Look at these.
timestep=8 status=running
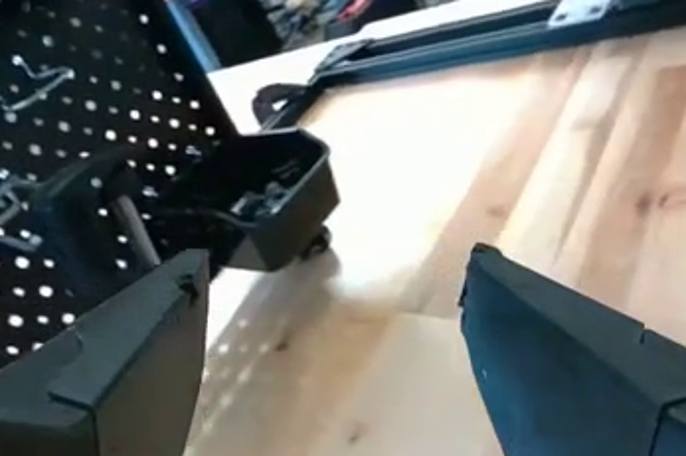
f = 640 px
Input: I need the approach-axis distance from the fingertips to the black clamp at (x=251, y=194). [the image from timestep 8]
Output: approx. 0.362 meters
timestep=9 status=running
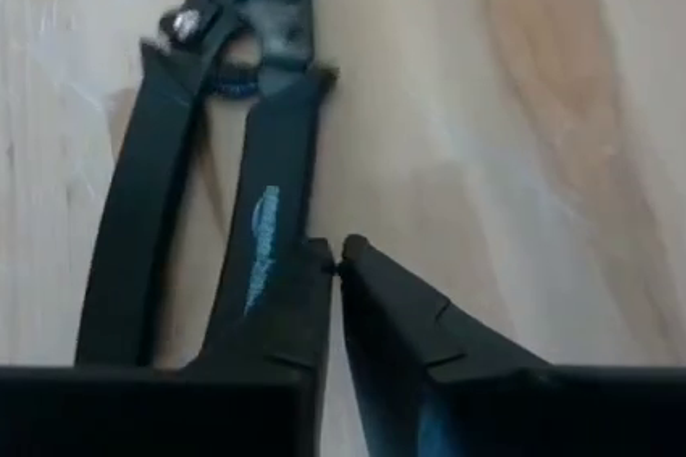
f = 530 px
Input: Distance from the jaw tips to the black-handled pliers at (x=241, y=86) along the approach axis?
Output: approx. 0.040 meters
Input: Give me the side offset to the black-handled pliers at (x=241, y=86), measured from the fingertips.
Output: left: 0.024 meters
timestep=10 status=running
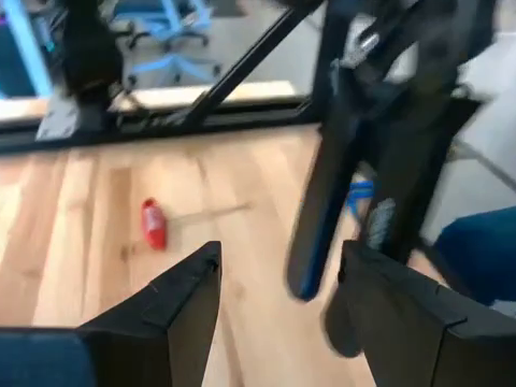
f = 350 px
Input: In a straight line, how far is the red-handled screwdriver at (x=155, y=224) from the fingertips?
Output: approx. 0.308 meters
